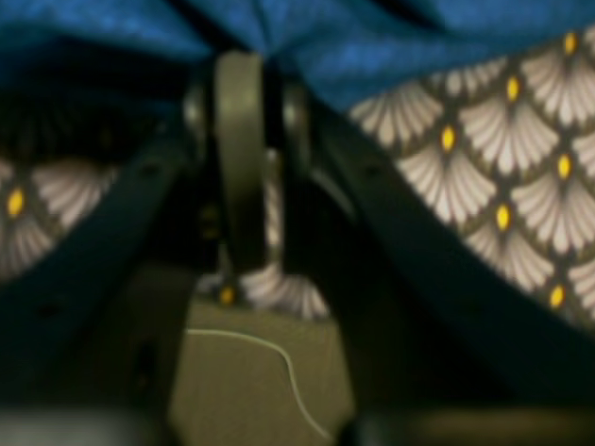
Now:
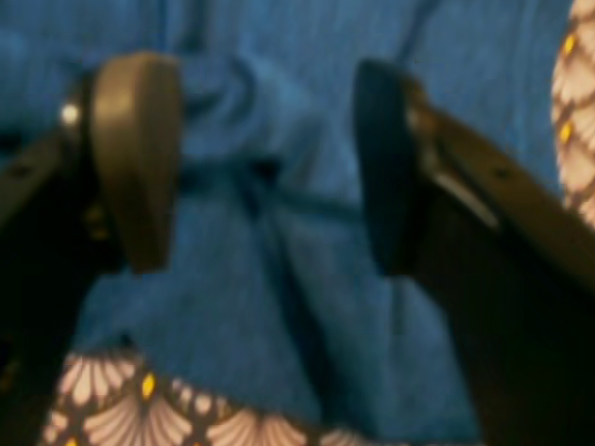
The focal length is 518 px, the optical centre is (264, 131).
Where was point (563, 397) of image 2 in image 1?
on the gripper
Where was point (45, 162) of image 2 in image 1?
on the gripper
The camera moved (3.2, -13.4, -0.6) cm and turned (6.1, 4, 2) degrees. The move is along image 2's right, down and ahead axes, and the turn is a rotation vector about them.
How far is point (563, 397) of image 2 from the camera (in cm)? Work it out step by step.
Match in image 1: it moves with the camera, so can't triangulate
Estimated depth ≈ 6.2 cm
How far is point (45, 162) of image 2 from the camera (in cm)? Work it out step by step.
Match in image 1: it moves with the camera, so can't triangulate
Estimated depth ≈ 8.6 cm
